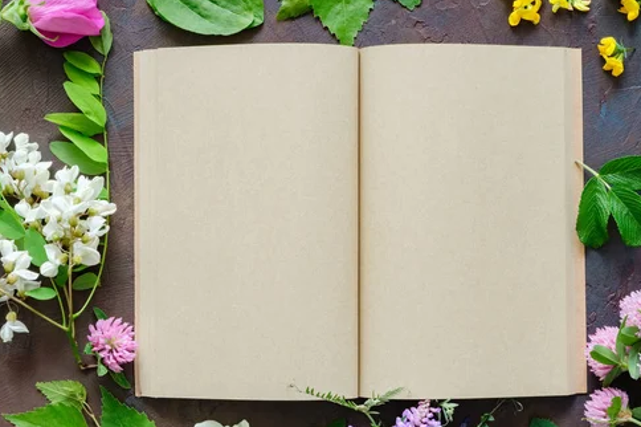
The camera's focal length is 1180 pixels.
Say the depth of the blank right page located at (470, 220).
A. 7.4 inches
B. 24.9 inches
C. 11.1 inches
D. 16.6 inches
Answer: B. 24.9 inches
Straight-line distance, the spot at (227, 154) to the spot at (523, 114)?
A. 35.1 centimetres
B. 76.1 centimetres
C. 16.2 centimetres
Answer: C. 16.2 centimetres
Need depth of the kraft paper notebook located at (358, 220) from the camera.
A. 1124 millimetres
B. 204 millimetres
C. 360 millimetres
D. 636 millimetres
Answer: D. 636 millimetres
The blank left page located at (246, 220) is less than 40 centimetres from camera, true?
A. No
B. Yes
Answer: A. No
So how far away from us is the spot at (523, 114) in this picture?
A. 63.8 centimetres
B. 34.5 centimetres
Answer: A. 63.8 centimetres
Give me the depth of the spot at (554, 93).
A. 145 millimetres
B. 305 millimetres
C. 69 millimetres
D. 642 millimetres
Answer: D. 642 millimetres
